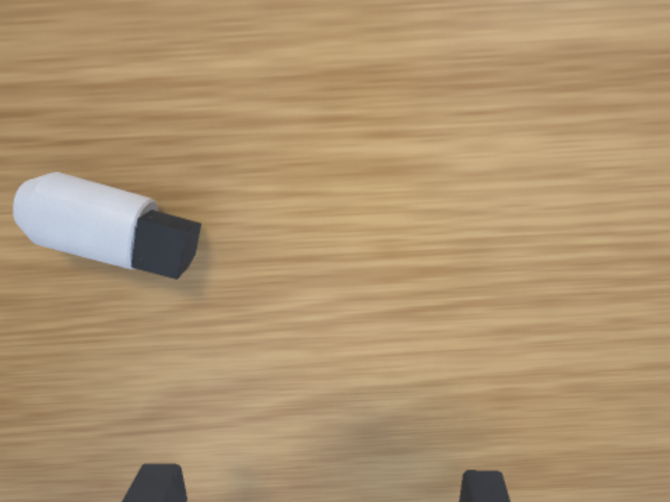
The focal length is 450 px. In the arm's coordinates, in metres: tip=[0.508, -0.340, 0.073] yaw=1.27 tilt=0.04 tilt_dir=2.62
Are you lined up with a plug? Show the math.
Plug: pixel (105, 224)
Spot straight below the gripper: (337, 359)
Offset right in the image ≈ -0.061 m
Offset up in the image ≈ 0.054 m
Image right, in the arm's axes = (cos(yaw), sin(yaw)) = (cos(1.27), sin(1.27)) = (0.296, 0.955)
Image up, in the arm's axes = (-sin(yaw), cos(yaw)) = (-0.955, 0.296)
Move = offset right × image right + offset up × image up = -0.061 × (0.296, 0.955) + 0.054 × (-0.955, 0.296) = (-0.070, -0.042) m
Goal = tip + move = (0.508, -0.340) + (-0.070, -0.042) = (0.438, -0.382) m
Length of the move = √((-0.070)² + (-0.042)²) = 0.082 m
Lined up (within 0.02 m)? 0.082 ≥ 0.02, so no
